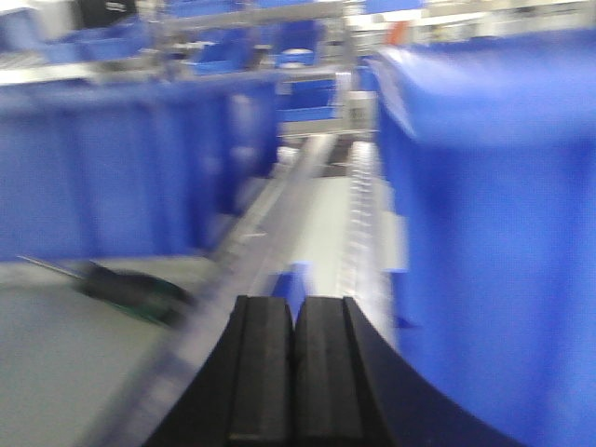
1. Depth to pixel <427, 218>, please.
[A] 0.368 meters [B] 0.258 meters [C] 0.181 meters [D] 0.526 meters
C
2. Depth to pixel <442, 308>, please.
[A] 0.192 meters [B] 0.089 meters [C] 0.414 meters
A
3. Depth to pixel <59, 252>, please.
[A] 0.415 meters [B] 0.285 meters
A
